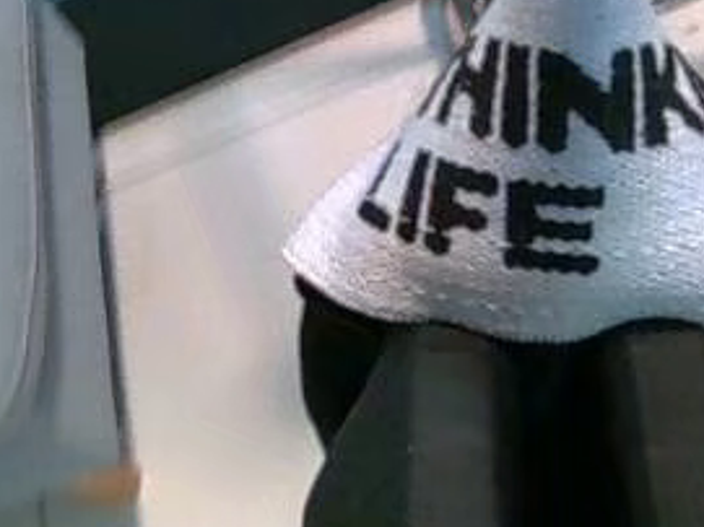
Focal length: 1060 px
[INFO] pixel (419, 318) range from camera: 8.8 cm
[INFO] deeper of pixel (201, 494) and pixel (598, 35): pixel (201, 494)
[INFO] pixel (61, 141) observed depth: 88.4 cm
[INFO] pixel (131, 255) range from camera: 105.5 cm
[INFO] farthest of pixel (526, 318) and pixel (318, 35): pixel (318, 35)
